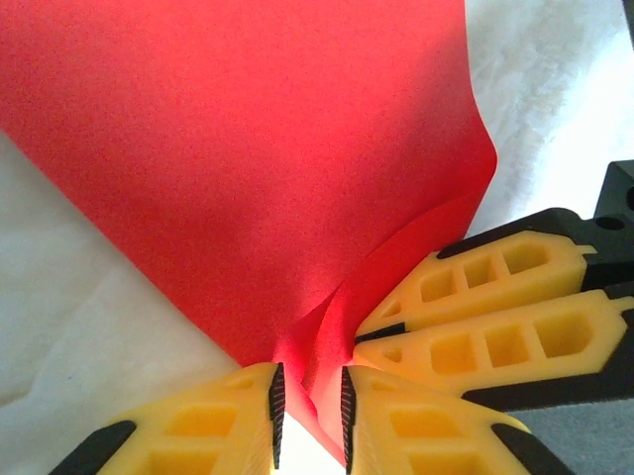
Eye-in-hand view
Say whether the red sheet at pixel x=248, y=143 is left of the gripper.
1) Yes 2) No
1) Yes
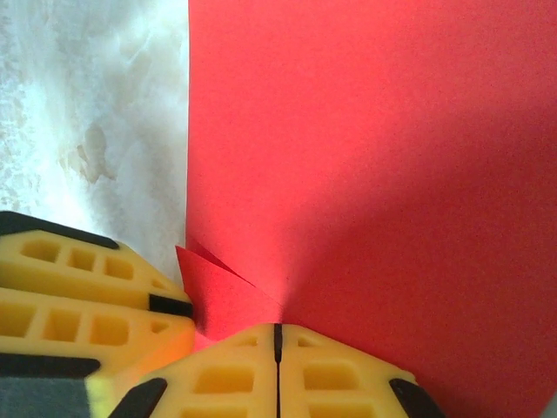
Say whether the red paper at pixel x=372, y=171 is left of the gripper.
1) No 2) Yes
1) No
